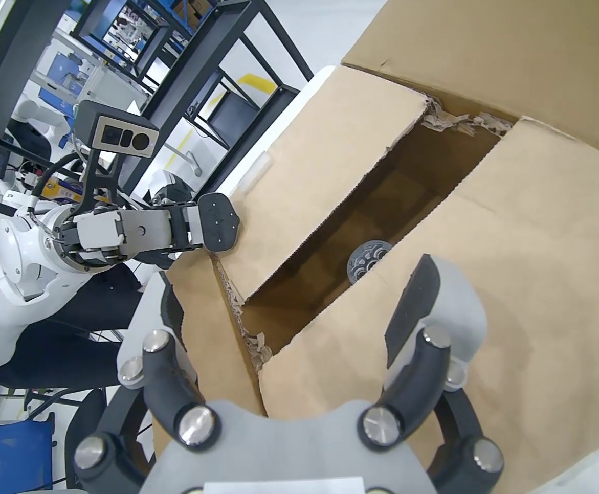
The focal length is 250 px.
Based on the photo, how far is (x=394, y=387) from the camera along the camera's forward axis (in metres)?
0.063

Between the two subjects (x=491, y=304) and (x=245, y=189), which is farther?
(x=245, y=189)

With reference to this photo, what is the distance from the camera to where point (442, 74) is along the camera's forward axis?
0.160 meters

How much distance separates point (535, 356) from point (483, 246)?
0.161 feet

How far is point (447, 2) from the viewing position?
0.174 metres

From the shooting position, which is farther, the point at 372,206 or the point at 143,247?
the point at 372,206

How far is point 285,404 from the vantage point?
154 mm

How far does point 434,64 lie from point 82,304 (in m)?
0.953

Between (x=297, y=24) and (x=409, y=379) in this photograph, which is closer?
(x=409, y=379)

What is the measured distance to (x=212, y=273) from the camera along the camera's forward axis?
24.8 cm

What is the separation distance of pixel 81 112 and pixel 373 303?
28.6 cm

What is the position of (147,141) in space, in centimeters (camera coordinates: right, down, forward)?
(-15.2, -10.2, 24.1)

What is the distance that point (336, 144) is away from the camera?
8.07 inches

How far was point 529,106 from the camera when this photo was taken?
12.0cm

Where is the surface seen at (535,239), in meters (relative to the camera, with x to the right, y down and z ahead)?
(0.105, -0.003, 0.105)

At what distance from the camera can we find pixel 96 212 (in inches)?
7.75

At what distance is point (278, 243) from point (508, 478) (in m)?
0.189

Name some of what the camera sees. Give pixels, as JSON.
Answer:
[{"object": "round ribbed grey cap", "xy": [366, 260]}]
